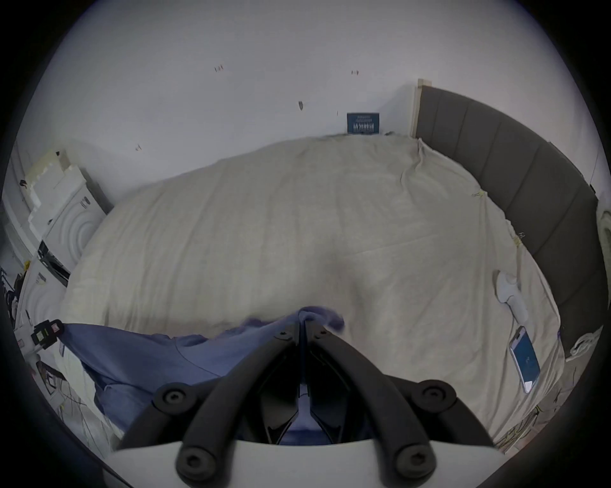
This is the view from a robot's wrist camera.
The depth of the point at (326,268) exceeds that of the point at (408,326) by 0.086 m.
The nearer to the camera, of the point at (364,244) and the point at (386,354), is the point at (386,354).
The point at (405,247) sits 0.330 m from the camera.
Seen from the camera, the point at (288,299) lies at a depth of 0.300 m.
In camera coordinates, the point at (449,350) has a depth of 0.199 m.
